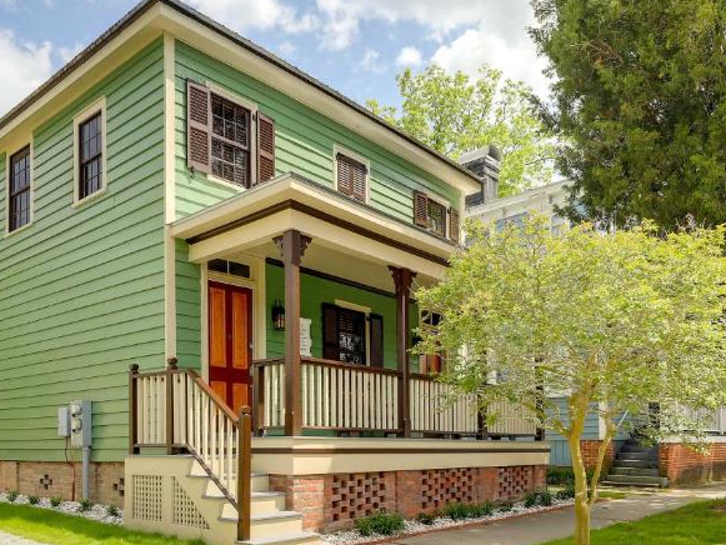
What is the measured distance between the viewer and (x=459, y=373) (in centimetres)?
609

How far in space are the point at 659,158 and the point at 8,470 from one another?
37.8ft

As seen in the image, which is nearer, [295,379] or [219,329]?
[295,379]

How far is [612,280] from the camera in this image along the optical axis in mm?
5522

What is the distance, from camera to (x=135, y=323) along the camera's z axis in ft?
31.6

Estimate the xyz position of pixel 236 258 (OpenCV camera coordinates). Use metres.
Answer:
(-1.90, -0.21, 10.48)

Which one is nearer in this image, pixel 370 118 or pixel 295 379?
pixel 295 379

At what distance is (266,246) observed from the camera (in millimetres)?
10437

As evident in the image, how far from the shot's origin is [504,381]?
624 cm

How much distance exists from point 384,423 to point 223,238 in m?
3.32

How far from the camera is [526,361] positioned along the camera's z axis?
5.89 metres

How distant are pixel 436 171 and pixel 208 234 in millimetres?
7355

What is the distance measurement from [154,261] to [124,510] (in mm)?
3309

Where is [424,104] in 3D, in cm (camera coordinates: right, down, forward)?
(250, -711, 3134)

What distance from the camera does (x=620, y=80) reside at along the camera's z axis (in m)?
10.3

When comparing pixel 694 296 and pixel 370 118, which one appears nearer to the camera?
pixel 694 296

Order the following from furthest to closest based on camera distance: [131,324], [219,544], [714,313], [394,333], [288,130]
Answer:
[394,333] > [288,130] > [131,324] > [219,544] > [714,313]

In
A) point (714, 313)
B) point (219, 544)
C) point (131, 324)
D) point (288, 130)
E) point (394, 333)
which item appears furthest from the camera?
point (394, 333)

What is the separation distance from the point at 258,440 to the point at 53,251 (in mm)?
5601

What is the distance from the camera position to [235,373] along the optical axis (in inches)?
406

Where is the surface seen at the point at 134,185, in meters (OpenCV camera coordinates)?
(-3.30, -1.25, 10.02)

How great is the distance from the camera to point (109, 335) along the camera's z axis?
10.0 meters

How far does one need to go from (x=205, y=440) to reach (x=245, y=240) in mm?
2620
